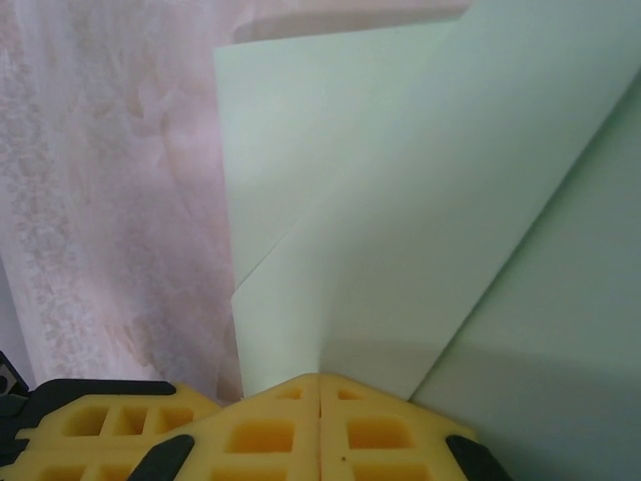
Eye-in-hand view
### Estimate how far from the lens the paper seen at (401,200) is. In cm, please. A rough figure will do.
About 7cm.

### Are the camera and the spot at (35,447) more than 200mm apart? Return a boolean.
False

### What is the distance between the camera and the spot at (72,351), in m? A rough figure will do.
About 0.31m.

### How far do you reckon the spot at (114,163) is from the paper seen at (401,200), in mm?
About 133mm.

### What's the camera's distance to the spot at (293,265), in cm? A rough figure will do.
About 9cm.

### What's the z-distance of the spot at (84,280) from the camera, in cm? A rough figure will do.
About 23cm.

